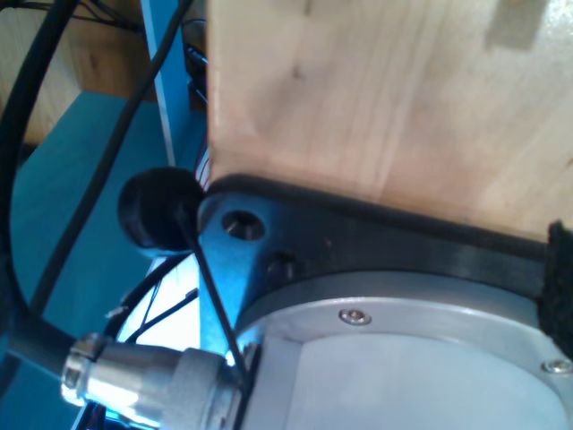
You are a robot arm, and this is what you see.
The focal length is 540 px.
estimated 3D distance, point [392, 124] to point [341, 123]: 1.1 cm
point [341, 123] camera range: 11.5 cm
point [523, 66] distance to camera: 9.8 cm
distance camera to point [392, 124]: 11.2 cm
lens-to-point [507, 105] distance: 10.4 cm
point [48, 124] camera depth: 125.4 cm
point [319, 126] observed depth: 11.7 cm
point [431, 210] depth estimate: 12.8 cm
